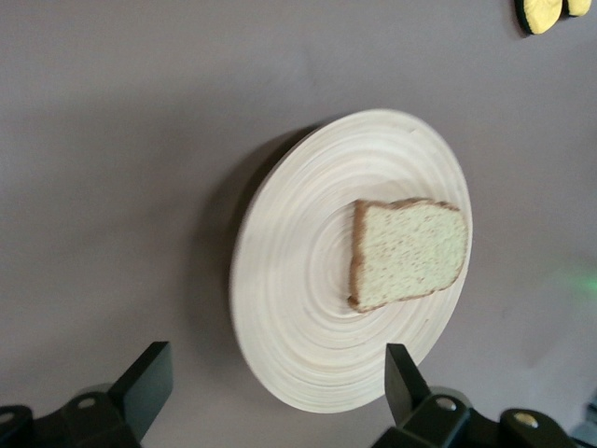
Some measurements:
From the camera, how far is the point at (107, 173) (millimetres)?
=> Maybe 257 mm.
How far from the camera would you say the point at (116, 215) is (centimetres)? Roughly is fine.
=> 26 cm.
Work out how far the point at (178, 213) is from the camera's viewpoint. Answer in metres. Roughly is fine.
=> It's 0.29 m away.
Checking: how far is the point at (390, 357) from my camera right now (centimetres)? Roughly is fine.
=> 14 cm from the camera.
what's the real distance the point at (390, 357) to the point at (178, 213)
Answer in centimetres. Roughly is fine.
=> 21 cm or so.
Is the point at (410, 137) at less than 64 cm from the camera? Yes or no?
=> yes
